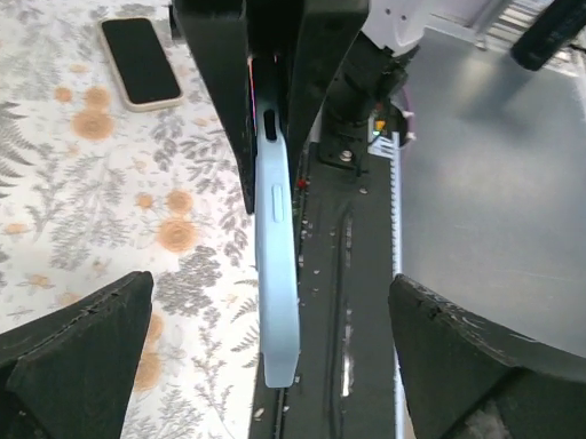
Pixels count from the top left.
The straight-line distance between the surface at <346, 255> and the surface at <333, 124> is 19 centimeters.
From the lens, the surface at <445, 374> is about 10 centimeters away.
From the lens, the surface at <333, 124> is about 62 centimeters away.
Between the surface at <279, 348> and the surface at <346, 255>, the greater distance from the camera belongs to the surface at <346, 255>.
